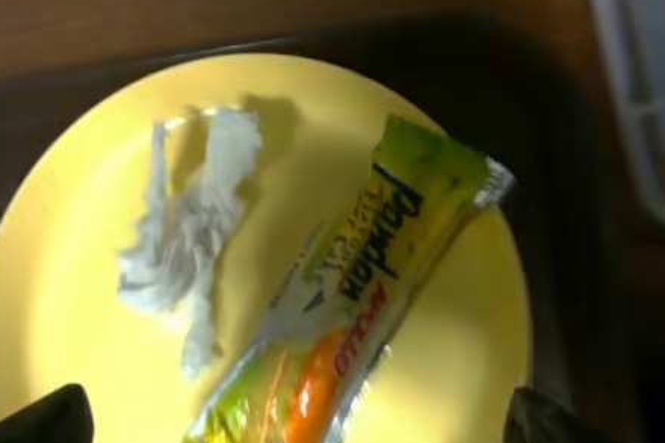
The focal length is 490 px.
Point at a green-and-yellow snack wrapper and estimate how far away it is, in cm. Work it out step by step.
Position in the image: (340, 322)
Edge pixels: (284, 284), (388, 347)
Size in pixels = √((388 − 284)² + (347 − 284)²) = 122 px
Physical size ≈ 4.0 cm
Distance = focal length × physical size ÷ size in pixels = 490 × 4.0 ÷ 122 = 16.1 cm
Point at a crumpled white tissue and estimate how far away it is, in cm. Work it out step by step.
Position in the image: (191, 230)
Edge pixels: (138, 225), (224, 245)
Size in pixels = √((224 − 138)² + (245 − 225)²) = 88 px
Physical size ≈ 2.9 cm
Distance = focal length × physical size ÷ size in pixels = 490 × 2.9 ÷ 88 = 16.1 cm
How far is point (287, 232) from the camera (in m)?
0.177
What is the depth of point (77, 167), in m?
0.184
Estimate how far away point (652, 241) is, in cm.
15.9
